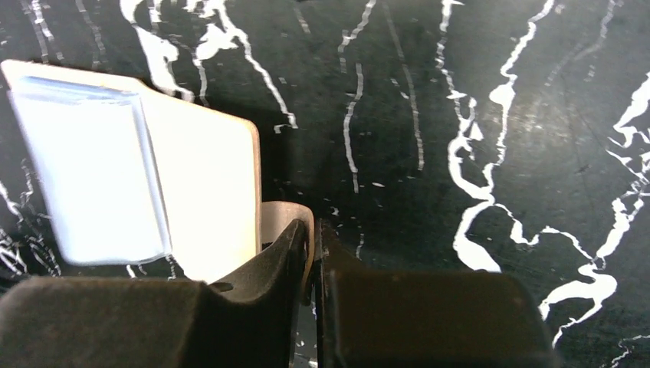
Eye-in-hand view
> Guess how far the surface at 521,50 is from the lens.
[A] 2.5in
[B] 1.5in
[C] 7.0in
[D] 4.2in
[D] 4.2in
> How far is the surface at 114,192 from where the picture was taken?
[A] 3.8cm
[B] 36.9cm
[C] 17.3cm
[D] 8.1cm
[C] 17.3cm
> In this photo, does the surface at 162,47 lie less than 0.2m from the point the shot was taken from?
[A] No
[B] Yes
[B] Yes
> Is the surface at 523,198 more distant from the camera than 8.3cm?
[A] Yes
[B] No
[A] Yes
